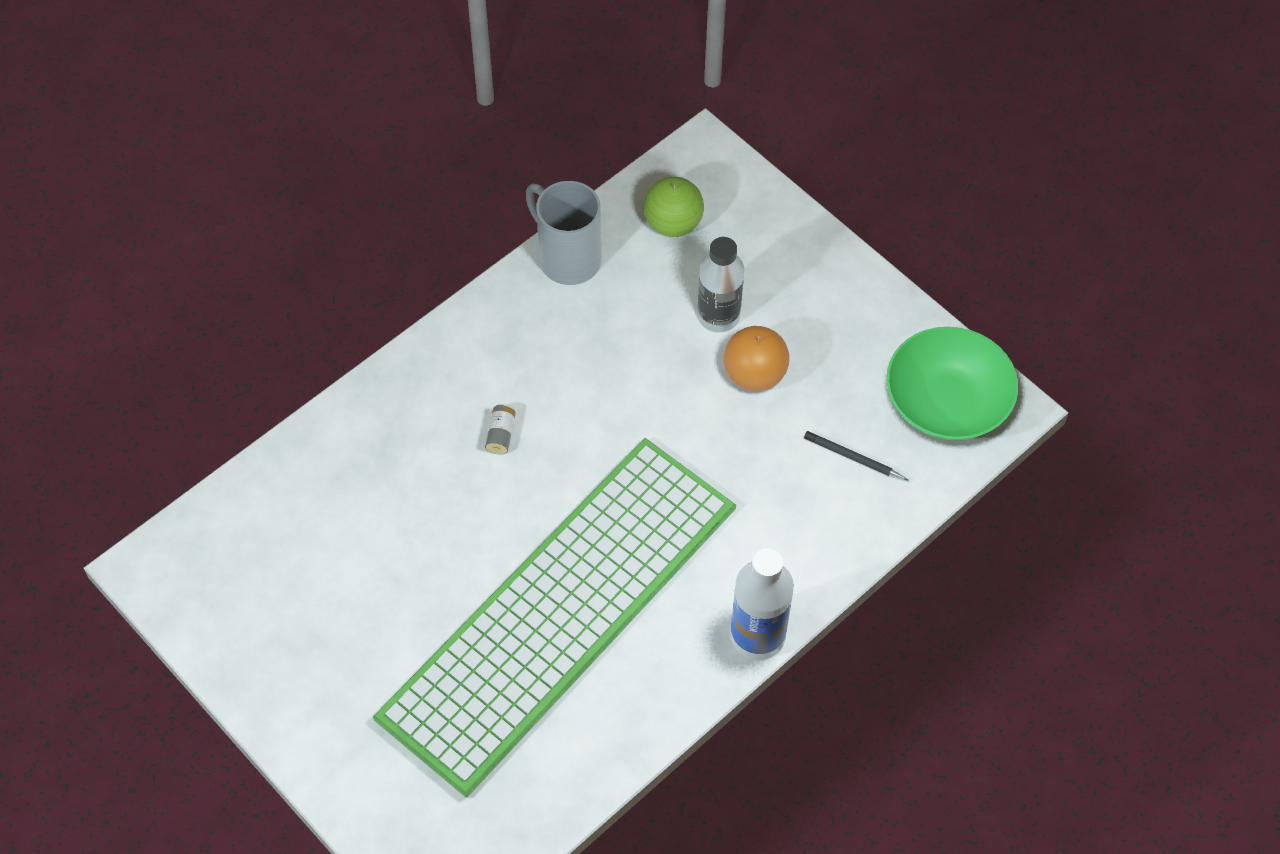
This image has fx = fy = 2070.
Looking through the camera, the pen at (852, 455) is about 2.29 metres away.
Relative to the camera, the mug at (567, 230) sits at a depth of 2.43 metres.
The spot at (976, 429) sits 2.30 metres from the camera.
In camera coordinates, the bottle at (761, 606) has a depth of 2.07 metres.
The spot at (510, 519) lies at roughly 2.25 metres from the camera.
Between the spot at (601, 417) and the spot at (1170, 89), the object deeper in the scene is the spot at (1170, 89).
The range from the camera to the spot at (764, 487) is 2.28 metres.
